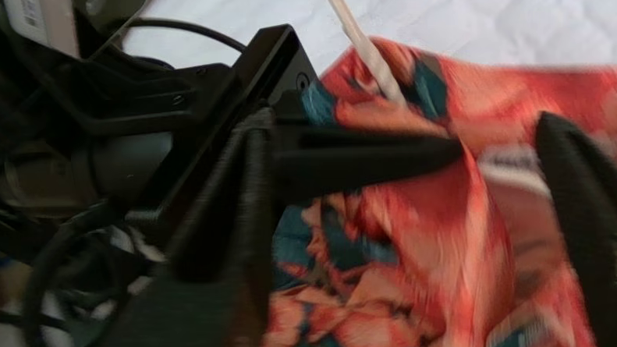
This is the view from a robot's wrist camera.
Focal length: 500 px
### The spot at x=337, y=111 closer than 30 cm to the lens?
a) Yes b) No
a)

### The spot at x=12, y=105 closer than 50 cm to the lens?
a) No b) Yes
b)

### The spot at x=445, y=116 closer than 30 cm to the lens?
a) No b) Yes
b)

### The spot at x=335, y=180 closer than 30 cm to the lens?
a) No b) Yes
b)

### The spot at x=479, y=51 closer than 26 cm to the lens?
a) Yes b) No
b)

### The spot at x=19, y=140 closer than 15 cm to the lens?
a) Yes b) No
b)

